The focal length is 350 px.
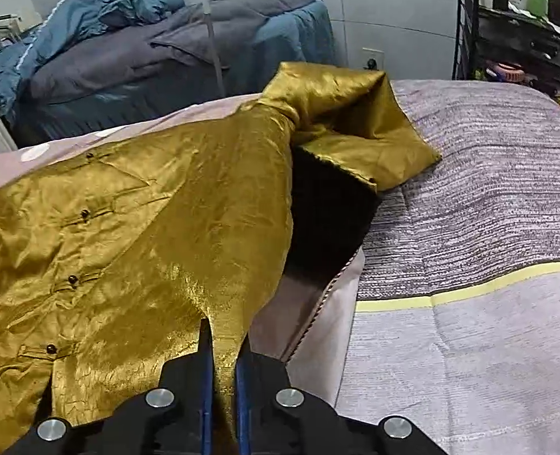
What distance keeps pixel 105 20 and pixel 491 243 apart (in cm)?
176.7

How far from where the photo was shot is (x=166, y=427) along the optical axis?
6.7 cm

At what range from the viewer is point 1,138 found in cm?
114.4

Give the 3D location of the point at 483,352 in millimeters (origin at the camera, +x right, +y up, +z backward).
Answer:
(164, -93, -228)

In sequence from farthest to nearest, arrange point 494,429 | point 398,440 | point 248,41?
1. point 248,41
2. point 494,429
3. point 398,440

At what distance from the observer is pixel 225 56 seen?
815 millimetres

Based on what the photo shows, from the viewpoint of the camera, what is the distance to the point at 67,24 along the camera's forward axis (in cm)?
131.7

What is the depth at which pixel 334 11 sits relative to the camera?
3.962ft

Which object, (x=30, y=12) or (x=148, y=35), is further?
(x=30, y=12)

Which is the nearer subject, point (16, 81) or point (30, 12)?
point (16, 81)

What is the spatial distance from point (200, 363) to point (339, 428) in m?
0.043

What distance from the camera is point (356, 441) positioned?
7.1cm

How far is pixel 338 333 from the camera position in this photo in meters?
0.270

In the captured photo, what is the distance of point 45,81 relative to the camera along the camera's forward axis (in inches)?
46.15

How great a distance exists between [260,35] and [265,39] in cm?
1.9

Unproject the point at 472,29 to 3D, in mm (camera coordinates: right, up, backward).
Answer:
(433, 417, -578)

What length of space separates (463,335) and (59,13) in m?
2.029

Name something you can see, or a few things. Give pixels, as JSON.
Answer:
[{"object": "gold jacket", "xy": [108, 269]}]
